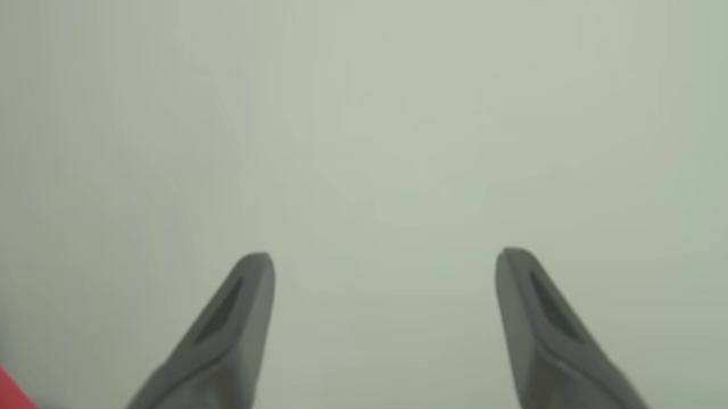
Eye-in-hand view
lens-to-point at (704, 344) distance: 26 inches.
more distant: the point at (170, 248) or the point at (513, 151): The point at (170, 248).
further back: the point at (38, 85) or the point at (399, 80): The point at (38, 85).
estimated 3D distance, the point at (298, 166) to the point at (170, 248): 10 inches.
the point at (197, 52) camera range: 31 inches.
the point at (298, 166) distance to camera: 31 inches.
